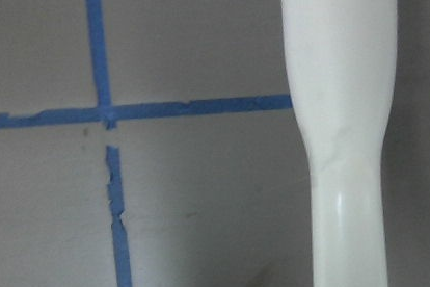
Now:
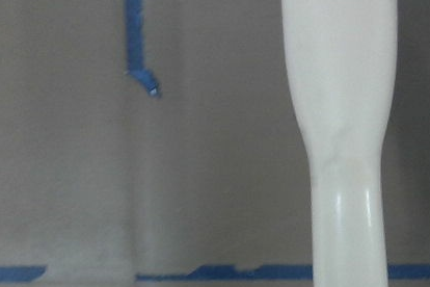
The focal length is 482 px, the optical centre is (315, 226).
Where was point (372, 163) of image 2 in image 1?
moved
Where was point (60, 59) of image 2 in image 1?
out of view
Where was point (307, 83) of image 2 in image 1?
moved
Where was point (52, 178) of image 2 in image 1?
hidden
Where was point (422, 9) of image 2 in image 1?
out of view
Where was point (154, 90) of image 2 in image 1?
out of view
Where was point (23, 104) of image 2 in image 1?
out of view
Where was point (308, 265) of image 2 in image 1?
out of view
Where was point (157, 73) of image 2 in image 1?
out of view
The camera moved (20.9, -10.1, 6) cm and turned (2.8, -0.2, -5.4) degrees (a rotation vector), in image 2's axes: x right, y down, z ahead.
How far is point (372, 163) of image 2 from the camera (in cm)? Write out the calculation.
In image 1: it moved, so can't triangulate
Depth by eye ≈ 15.1 cm
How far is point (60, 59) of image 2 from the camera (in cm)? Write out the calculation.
In image 1: out of view, so can't triangulate
Depth by eye ≈ 28.3 cm
